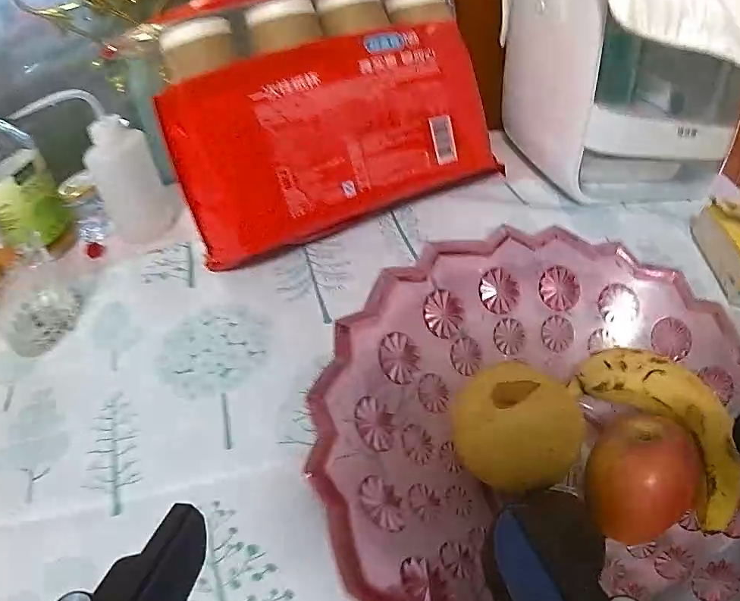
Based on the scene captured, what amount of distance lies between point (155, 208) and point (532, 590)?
0.44m

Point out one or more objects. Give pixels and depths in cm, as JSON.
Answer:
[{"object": "pink scalloped fruit bowl", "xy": [506, 288], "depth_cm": 29.2}, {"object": "red cup pack", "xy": [316, 136], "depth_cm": 34.4}, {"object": "dark avocado", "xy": [567, 523], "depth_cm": 16.4}, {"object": "yellow pear", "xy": [518, 428], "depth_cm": 20.4}, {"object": "spotted banana", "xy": [673, 409], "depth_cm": 22.1}, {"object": "red apple", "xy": [639, 481], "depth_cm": 18.8}]

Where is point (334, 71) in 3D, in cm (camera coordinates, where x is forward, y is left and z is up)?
(33.2, 2.4, 18.0)

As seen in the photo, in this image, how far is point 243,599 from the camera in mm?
202

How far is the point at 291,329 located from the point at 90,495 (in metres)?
0.18

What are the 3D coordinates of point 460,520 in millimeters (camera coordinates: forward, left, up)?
(217, -48, -111)

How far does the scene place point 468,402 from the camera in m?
0.23

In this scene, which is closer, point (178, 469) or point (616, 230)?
point (178, 469)

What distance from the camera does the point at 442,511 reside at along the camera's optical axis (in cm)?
21.7

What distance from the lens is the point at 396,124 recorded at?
371 millimetres

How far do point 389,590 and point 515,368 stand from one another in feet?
0.43

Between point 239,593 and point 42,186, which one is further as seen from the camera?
point 42,186

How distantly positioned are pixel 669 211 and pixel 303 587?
19.89 inches

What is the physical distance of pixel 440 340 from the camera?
0.902 feet

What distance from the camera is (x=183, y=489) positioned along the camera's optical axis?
9.75 inches

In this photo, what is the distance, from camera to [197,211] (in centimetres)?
34.1

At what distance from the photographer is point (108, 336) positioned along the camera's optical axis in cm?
33.9
